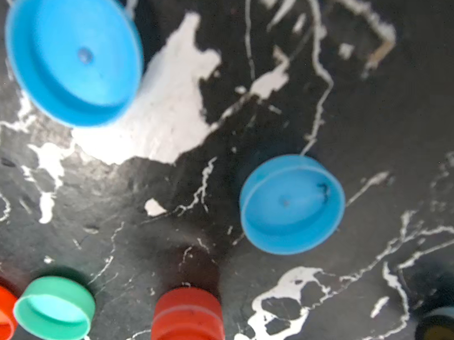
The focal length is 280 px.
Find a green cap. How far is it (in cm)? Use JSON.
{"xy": [54, 308], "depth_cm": 10.9}
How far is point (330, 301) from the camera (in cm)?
10.4
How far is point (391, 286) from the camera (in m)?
0.099
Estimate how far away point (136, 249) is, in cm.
9.1
